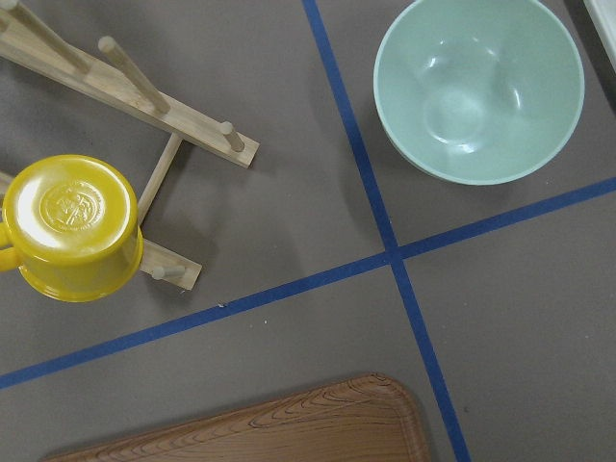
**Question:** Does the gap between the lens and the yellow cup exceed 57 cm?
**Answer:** No.

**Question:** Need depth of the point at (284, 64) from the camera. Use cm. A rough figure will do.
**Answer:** 35 cm.

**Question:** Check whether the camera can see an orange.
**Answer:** No.

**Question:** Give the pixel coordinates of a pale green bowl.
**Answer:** (477, 88)

